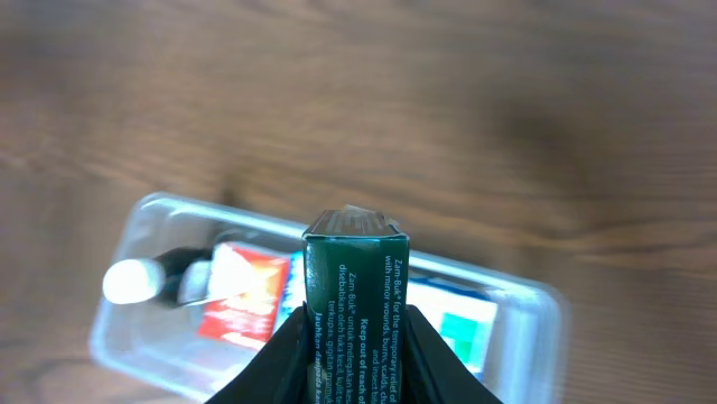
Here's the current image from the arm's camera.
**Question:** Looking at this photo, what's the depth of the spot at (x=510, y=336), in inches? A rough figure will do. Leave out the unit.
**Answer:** 13

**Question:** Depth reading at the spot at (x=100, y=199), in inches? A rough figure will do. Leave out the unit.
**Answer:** 16

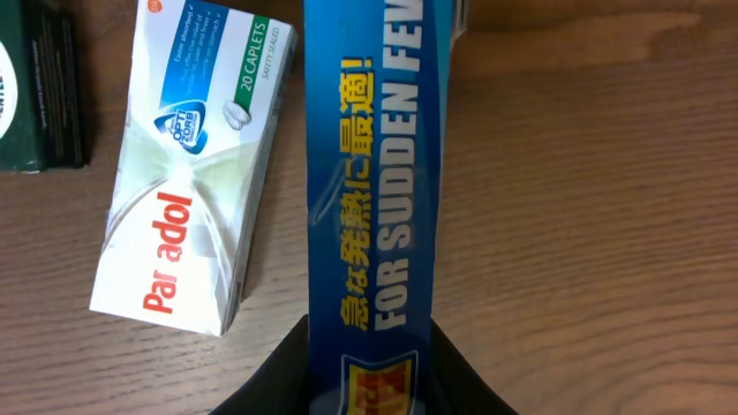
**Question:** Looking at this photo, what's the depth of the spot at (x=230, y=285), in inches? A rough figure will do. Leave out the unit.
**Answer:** 6

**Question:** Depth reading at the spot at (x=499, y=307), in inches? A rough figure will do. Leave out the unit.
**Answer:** 7

